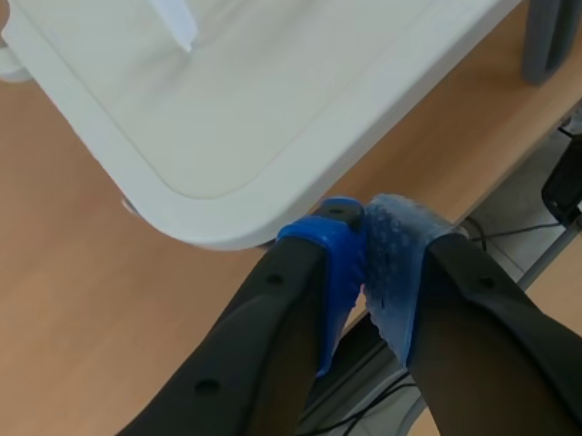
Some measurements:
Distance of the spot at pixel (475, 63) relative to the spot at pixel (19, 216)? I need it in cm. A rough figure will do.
48
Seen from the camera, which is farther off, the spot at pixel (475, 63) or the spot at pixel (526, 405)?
spot at pixel (475, 63)
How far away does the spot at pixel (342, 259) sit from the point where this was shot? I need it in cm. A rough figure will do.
11
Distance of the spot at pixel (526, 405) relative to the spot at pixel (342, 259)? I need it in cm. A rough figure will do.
5
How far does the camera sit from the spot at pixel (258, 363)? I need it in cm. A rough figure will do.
7
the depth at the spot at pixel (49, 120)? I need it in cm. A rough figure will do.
60
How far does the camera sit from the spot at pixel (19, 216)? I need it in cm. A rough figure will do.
60
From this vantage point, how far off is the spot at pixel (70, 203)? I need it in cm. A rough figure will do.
58
